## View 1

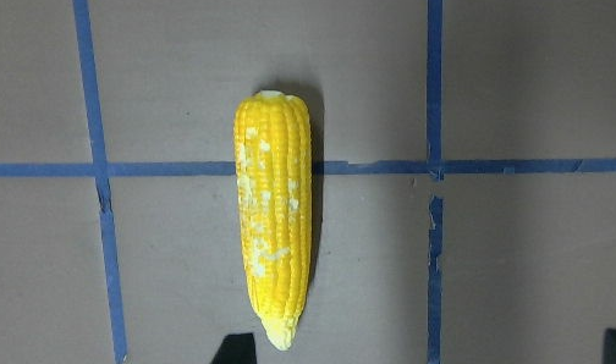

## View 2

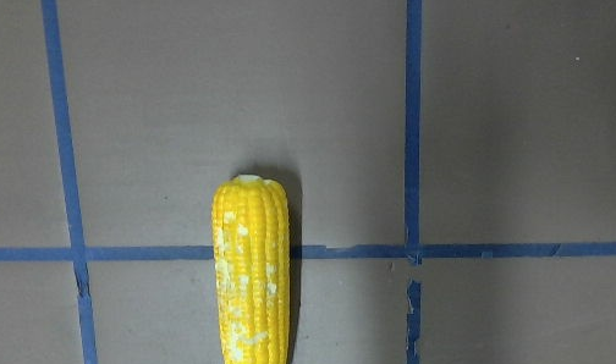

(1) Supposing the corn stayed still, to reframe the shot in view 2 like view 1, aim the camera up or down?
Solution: down
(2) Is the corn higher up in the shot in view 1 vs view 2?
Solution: yes
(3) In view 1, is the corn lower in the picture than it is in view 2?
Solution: no
